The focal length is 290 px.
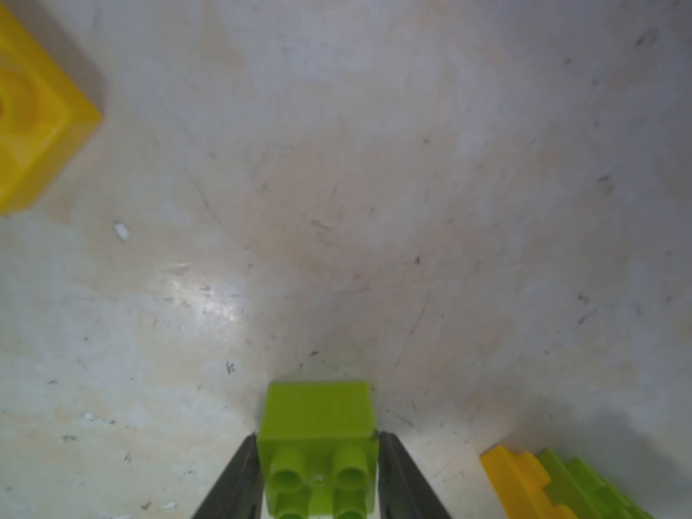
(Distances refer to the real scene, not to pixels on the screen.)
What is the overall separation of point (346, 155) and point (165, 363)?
0.261ft

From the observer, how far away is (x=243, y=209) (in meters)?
0.073

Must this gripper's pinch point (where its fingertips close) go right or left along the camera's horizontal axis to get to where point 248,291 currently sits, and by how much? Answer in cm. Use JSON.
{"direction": "left", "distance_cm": 2.1}

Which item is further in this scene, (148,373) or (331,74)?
(148,373)

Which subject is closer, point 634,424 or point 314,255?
point 314,255

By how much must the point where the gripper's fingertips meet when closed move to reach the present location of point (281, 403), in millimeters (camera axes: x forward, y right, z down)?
(-7, -13, -15)

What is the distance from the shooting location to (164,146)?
0.066 m

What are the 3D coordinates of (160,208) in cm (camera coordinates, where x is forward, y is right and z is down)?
(7.0, -4.7, -1.2)

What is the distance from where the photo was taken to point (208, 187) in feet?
0.229

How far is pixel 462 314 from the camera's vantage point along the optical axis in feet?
0.291

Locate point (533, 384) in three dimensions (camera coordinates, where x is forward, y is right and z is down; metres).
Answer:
(0.100, 0.062, 0.039)

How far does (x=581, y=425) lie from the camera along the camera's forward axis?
4.28 inches

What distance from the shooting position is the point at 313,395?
0.088 metres

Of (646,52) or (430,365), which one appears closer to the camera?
(646,52)

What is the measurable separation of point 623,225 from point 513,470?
79 mm

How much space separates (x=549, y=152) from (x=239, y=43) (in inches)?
2.92

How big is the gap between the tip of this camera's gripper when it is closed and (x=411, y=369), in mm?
36

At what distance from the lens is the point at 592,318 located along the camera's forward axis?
0.304 ft

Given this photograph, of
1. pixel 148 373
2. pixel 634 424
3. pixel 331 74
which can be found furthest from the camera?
pixel 634 424

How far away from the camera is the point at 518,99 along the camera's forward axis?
70 millimetres

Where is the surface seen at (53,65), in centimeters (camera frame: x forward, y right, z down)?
(5.8, -6.1, -3.8)

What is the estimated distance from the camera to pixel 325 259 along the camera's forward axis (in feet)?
0.260

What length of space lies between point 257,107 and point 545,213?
7.5 cm

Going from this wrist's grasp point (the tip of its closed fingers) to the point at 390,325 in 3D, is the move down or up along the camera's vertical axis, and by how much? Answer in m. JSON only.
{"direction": "up", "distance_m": 0.037}

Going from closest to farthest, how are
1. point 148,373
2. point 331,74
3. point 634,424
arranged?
point 331,74
point 148,373
point 634,424

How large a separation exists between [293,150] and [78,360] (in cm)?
9.0

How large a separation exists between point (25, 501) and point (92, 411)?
6.1cm
